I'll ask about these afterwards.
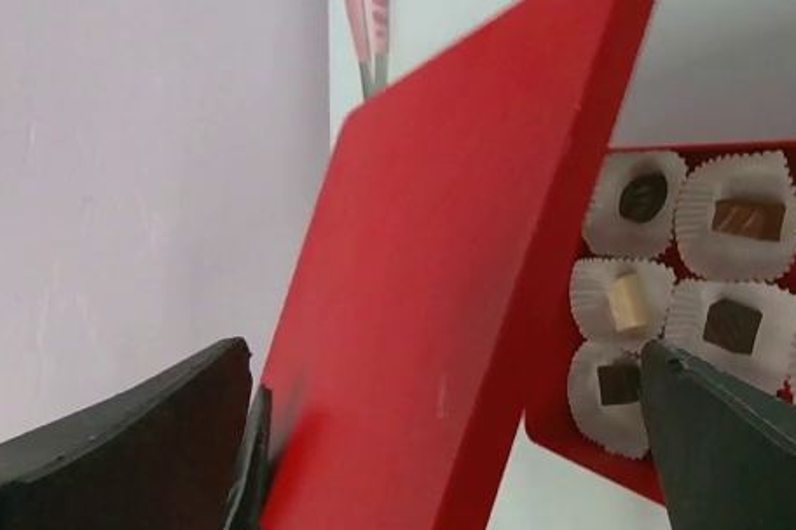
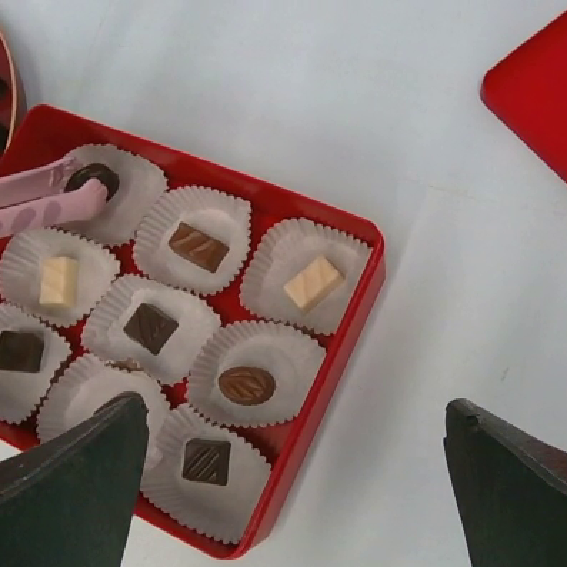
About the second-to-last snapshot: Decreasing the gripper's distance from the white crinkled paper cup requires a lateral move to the right.
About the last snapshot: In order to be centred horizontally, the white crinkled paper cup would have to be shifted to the right.
